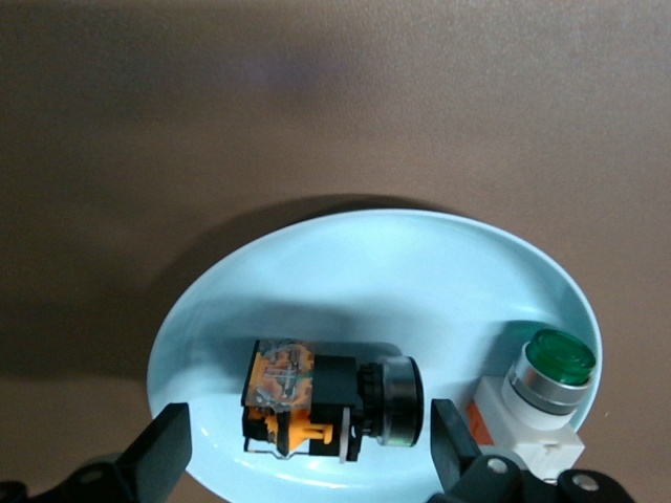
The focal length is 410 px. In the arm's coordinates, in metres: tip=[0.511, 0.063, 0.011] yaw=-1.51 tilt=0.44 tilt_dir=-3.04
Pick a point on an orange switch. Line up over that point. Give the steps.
Orange switch: pixel (329, 398)
Where the gripper would land: (313, 409)
Gap right in the picture ≈ 0.007 m
Gap up in the picture ≈ 0.017 m
Picture right, in the arm's axes = (cos(yaw), sin(yaw)) = (cos(-1.51), sin(-1.51)) = (0.061, -0.998)
Picture up, in the arm's axes = (-sin(yaw), cos(yaw)) = (0.998, 0.061)
Move = gap right × picture right + gap up × picture up = 0.007 × (0.061, -0.998) + 0.017 × (0.998, 0.061) = (0.017, -0.006) m
New position = tip + move = (0.511, 0.063) + (0.017, -0.006) = (0.528, 0.057) m
Distance to move = √(0.017² + (-0.006)²) = 0.018 m
Lined up before the move (within 0.02 m)? 0.018 < 0.02, so yes
